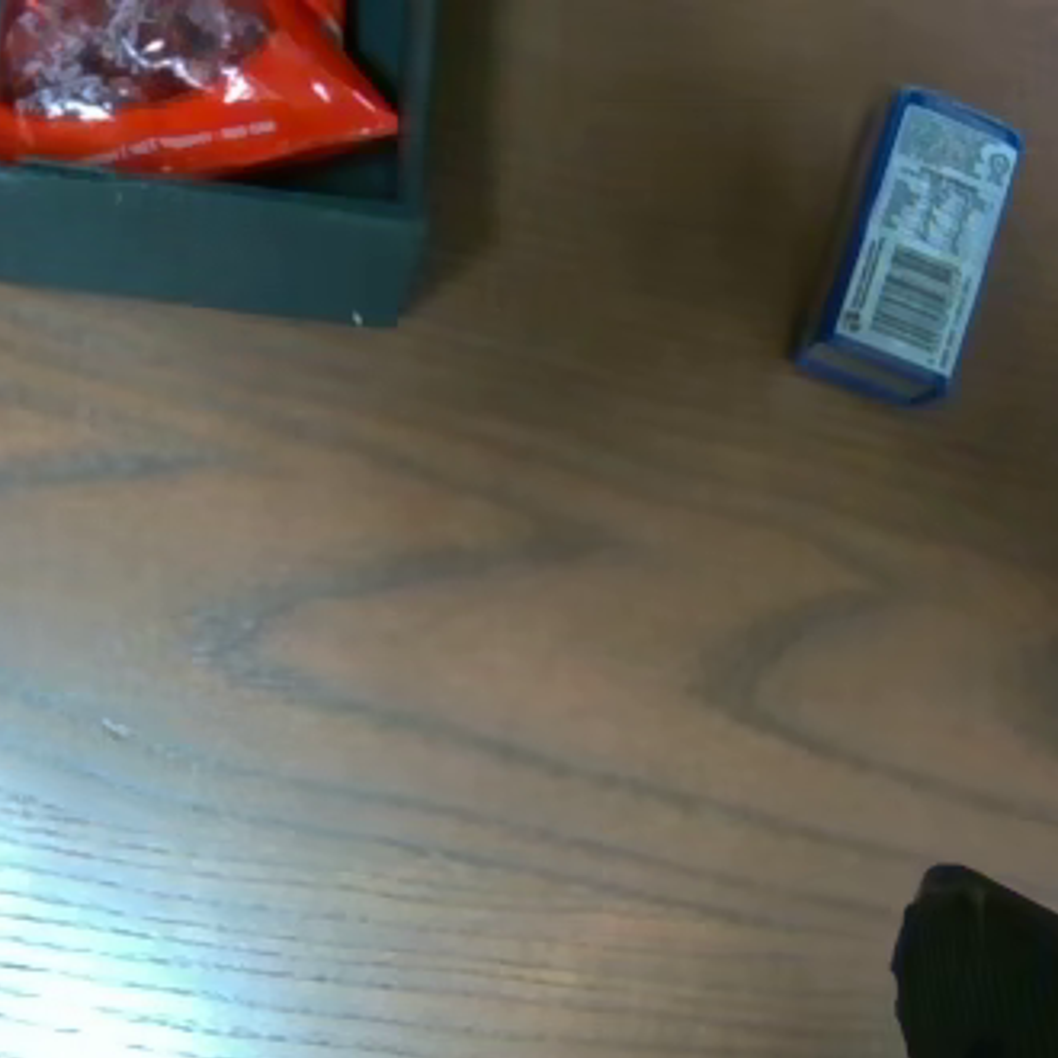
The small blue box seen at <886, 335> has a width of 4.0 cm.
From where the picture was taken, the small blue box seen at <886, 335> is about 27.4 cm away.
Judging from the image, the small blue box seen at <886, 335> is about 7.9 cm long.
